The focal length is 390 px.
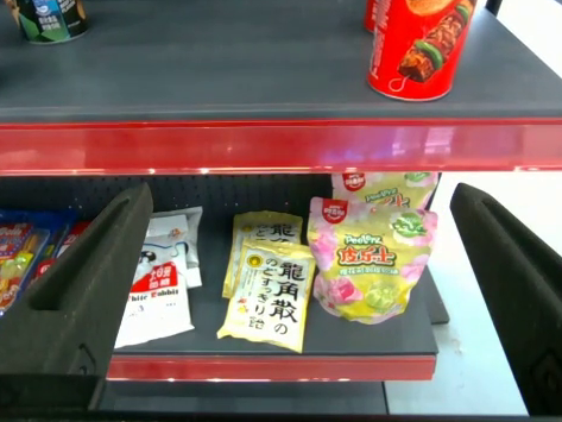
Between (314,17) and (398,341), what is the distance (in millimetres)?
504

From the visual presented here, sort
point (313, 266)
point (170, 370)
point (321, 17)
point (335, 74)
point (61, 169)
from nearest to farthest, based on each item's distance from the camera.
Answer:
point (61, 169), point (335, 74), point (321, 17), point (170, 370), point (313, 266)

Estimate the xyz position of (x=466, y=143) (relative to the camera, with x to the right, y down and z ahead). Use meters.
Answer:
(0.142, -0.052, 0.304)

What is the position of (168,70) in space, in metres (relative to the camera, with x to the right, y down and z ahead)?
(-0.102, -0.125, 0.346)

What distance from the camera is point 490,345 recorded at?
1.110 m

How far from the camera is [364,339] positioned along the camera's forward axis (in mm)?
643

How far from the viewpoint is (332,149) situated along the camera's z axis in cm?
29.5

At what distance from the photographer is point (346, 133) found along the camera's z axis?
29.1 centimetres

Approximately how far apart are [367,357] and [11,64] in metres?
0.605

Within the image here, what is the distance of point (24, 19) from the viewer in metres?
0.384

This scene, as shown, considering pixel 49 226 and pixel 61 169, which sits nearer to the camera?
pixel 61 169

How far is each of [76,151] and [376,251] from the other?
0.424 metres

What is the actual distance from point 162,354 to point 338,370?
283 mm

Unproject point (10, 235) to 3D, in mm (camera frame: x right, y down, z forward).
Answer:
(-521, 48, 730)

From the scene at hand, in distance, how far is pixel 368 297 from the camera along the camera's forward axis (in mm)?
622

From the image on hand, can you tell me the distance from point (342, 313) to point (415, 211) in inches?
8.21

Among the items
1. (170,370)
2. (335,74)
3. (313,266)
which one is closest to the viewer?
(335,74)

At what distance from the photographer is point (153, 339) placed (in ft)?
2.026

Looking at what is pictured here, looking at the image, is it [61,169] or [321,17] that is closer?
[61,169]

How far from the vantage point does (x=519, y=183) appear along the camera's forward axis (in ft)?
5.249

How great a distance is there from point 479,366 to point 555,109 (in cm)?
96.7

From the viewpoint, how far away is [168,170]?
29.3 cm
